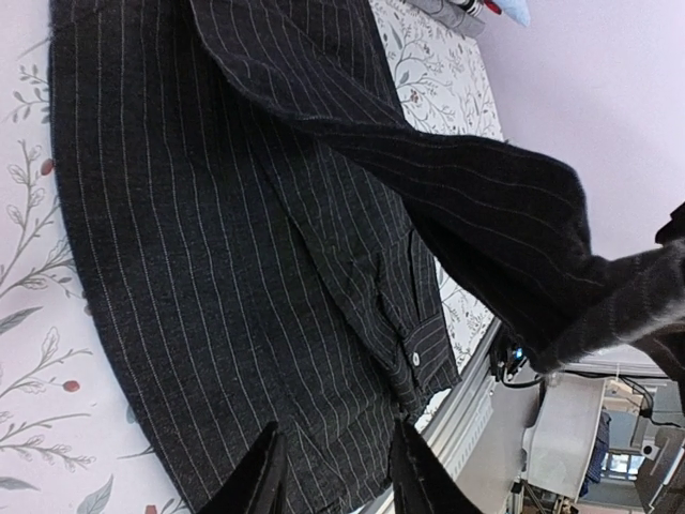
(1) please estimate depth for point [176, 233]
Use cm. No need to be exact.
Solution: 16
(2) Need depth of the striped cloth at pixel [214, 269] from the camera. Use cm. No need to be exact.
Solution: 18
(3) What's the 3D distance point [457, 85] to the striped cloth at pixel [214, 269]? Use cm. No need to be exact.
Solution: 42
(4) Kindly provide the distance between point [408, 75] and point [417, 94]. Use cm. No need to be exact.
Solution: 2
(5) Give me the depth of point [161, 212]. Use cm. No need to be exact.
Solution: 16
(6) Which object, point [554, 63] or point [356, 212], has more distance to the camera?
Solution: point [554, 63]
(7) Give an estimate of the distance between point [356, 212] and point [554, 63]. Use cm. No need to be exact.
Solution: 54
